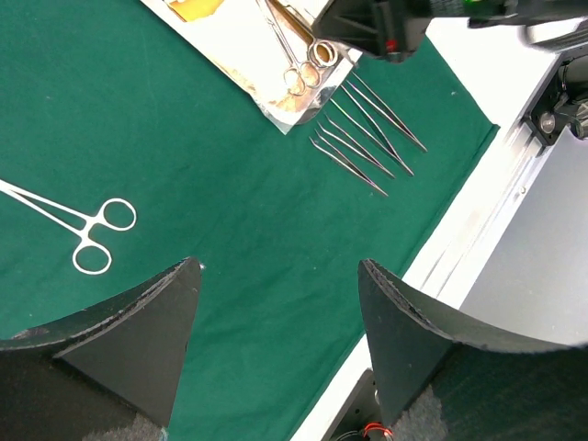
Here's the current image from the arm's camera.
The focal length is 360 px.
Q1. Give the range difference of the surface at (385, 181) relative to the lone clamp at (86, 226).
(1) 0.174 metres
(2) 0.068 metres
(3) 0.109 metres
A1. 3

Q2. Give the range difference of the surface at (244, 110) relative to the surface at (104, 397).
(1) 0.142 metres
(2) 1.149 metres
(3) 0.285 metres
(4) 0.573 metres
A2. 3

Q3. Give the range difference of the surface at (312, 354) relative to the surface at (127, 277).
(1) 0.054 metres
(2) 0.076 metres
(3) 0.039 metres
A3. 2

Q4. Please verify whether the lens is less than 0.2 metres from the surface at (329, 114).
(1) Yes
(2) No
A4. 2

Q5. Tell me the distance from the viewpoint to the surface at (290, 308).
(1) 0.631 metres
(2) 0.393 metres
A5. 2

